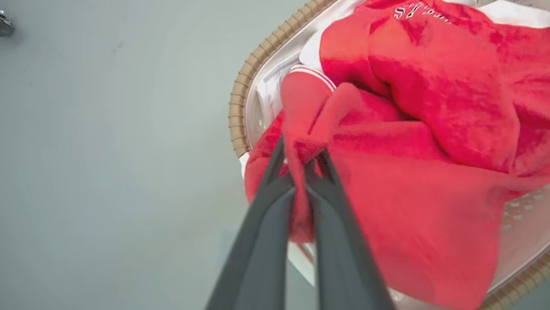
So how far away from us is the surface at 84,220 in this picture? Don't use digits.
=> Thirty-four centimetres
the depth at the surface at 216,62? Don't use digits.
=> Thirty-four centimetres
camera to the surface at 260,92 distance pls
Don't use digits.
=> Twenty centimetres
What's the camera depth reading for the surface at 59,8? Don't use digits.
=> Thirty-six centimetres
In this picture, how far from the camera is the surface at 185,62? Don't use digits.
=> Thirty-four centimetres
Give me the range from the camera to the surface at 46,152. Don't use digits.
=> Thirty-four centimetres
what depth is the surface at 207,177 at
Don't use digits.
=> Thirty-three centimetres
